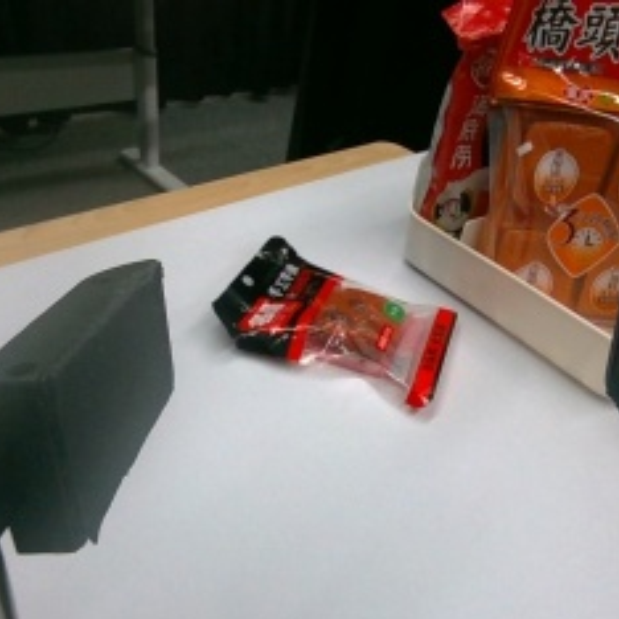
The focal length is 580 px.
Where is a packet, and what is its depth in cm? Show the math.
Location: (302, 316)
Opposite edges: (232, 283), (442, 354)
Size in the image = sqrt((442 - 232)^2 + (354 - 283)^2) = 222 px
Physical size ≈ 15.0 cm
Depth = focal length * physical size / size in the image = 580 * 15.0 / 222 = 39.2 cm
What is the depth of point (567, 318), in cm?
38.0
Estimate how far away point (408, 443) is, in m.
0.333
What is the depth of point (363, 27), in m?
1.396
